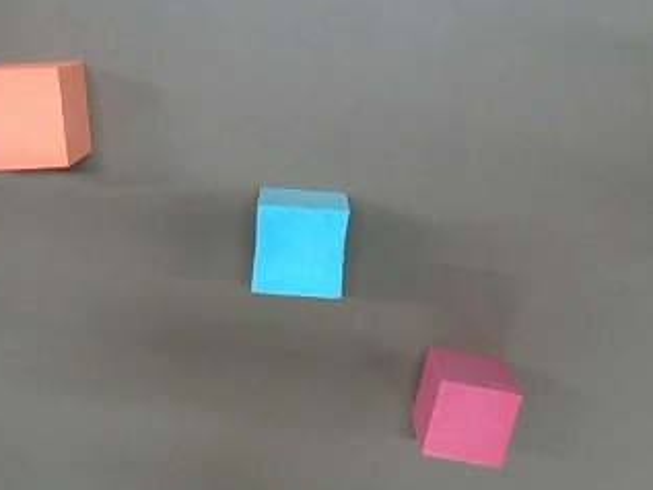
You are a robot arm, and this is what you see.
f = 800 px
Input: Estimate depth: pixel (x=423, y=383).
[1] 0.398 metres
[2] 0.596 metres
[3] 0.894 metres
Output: [2]
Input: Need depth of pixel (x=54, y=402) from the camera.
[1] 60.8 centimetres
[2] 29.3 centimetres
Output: [1]
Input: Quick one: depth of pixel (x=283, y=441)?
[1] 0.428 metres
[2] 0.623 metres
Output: [2]
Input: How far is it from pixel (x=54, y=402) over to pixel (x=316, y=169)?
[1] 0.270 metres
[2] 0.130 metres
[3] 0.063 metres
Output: [1]
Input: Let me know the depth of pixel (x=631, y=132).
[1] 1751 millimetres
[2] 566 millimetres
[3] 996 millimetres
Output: [2]
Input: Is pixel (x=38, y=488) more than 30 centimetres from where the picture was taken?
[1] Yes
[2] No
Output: [1]
